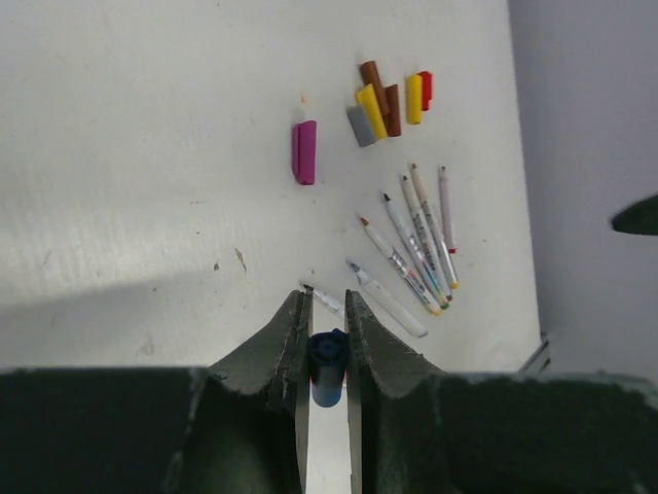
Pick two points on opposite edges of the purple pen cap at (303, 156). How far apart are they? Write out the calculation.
Real span: about 4.1 cm
Edge pixels: (302, 184), (305, 122)
Span in pixels = sqrt((305 - 302)^2 + (184 - 122)^2) = 62 px
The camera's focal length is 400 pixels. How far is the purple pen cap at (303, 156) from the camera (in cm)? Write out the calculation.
Depth = focal length * real span / span in pixels = 400 * 4.1 / 62 = 26.5 cm
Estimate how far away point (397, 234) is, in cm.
34.3
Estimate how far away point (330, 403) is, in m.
0.137
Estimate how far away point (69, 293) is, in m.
0.171
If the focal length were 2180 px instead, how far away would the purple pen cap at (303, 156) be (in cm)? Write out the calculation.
Depth = focal length * real span / span in pixels = 2180 * 4.1 / 62 = 144.2 cm
